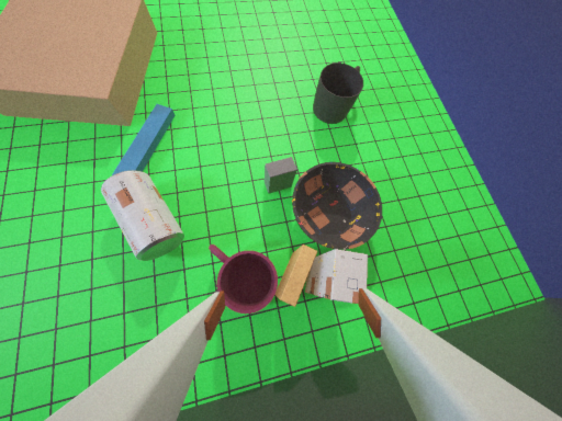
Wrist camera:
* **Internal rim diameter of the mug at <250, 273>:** 2.7 in
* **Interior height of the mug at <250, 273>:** 2.7 in
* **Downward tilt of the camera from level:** 72°
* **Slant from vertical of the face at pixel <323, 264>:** 0°
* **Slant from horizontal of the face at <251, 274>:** 0°
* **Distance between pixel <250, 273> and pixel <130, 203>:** 7.7 in
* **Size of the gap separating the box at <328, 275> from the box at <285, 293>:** 0.4 in
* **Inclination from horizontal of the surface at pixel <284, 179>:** 89°
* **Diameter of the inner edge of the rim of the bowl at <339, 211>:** 5.3 in
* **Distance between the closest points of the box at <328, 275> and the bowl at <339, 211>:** 0.6 in
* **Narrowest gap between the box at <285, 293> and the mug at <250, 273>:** 0.2 in
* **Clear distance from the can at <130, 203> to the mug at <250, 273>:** 1.8 in
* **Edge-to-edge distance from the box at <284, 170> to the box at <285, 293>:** 4.4 in
